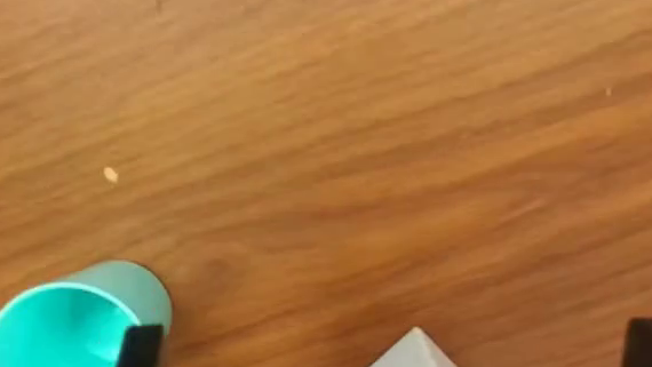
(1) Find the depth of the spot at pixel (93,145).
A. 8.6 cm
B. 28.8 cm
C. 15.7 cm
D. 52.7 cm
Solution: B. 28.8 cm
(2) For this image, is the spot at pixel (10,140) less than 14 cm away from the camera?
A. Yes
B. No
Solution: B. No
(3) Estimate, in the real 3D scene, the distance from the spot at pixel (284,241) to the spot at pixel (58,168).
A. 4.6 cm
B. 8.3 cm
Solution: B. 8.3 cm
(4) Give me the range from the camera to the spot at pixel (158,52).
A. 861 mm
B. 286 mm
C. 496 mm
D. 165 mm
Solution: B. 286 mm
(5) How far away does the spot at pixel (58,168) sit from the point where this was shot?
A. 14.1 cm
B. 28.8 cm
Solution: B. 28.8 cm
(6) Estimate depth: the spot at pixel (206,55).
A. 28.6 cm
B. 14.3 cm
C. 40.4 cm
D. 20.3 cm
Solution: A. 28.6 cm
